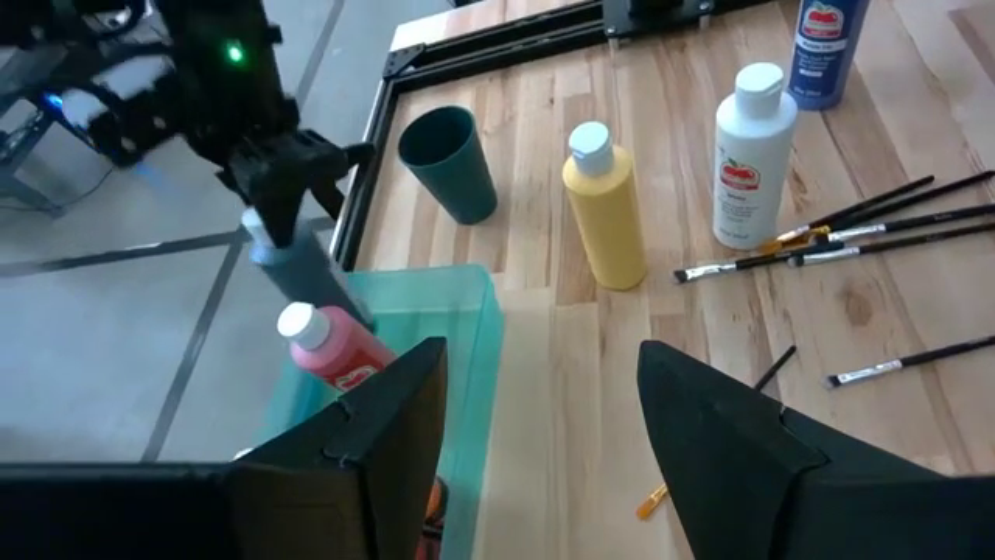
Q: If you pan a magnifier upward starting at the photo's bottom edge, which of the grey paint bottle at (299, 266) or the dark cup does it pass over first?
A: the grey paint bottle
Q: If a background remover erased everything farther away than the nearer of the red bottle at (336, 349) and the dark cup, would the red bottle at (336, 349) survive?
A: yes
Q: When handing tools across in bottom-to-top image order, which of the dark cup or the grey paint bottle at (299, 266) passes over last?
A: the dark cup
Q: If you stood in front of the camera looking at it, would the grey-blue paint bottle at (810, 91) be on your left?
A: yes
